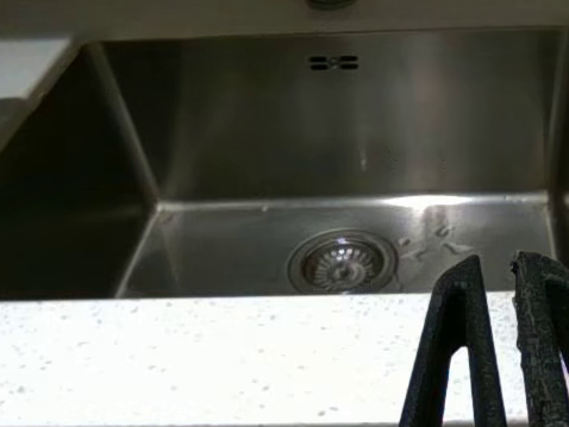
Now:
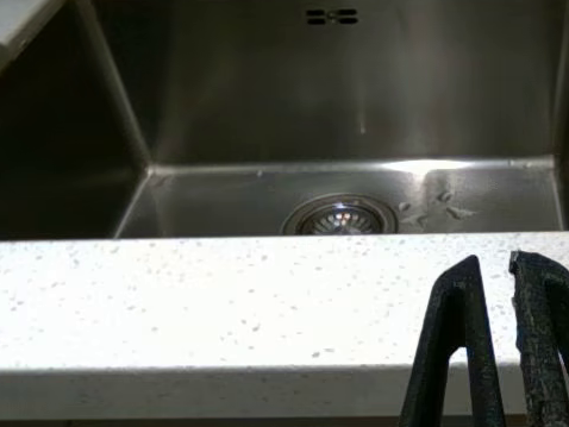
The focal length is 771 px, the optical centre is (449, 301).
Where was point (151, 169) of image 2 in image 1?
[160, 206]
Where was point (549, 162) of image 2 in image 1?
[543, 197]
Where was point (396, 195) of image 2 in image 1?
[397, 230]
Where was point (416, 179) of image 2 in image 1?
[415, 213]
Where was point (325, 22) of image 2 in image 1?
[327, 67]
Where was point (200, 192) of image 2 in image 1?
[207, 228]
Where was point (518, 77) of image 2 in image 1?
[512, 118]
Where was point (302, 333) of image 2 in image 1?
[309, 392]
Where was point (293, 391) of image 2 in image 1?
out of view
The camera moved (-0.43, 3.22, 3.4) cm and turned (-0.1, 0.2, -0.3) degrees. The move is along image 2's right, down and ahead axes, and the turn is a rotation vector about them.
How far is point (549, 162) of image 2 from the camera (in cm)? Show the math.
Match in image 1: (543, 197)
Lens distortion: small
Without the rotation = (543, 197) rotated by (0.1, -0.2, 0.3) degrees = (541, 196)
Disparity in y = 196 - 162 = 34 px
Pixels from centre = 196 - 301 = -105 px
Depth = (focal length * move down - pixels from centre * move ahead) / disparity = (771 * 3.22 - (-105) * 3.4) / 34 = (2482.62 - (-357)) / 34 = 2839.62 / 34 = 83.5 cm
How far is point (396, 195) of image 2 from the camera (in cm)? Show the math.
Match in image 1: (397, 230)
Lens distortion: small
Without the rotation = (397, 230) rotated by (0.1, -0.2, 0.3) degrees = (395, 228)
Disparity in y = 228 - 195 = 33 px
Pixels from centre = 228 - 301 = -73 px
Depth = (focal length * move down - pixels from centre * move ahead) / disparity = (771 * 3.22 - (-73) * 3.4) / 33 = (2482.62 - (-248.2)) / 33 = 2730.82 / 33 = 82.8 cm
